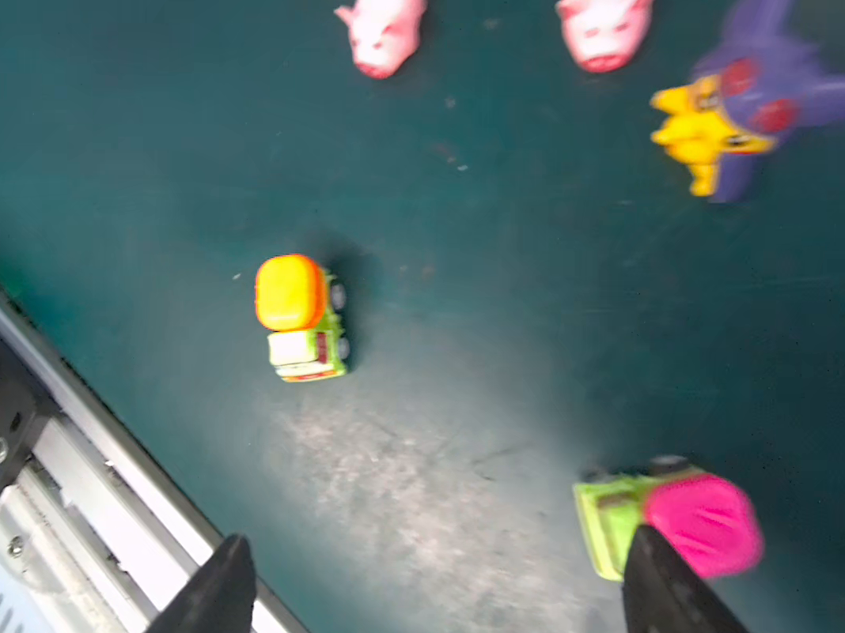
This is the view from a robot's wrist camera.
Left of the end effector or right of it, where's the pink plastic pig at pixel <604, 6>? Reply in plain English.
Relative to the end effector, the pink plastic pig at pixel <604, 6> falls on the right.
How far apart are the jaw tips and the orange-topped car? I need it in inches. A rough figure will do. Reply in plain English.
The separation between the fingertips and the orange-topped car measures 5 in.
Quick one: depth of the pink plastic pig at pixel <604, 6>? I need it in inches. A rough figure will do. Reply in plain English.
The pink plastic pig at pixel <604, 6> lies at roughly 8 in from the camera.
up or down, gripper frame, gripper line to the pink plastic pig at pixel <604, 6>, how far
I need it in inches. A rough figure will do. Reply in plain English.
Measured in the wrist cam image, the pink plastic pig at pixel <604, 6>'s vertical distance from the end effector's aim line is 3 in up.
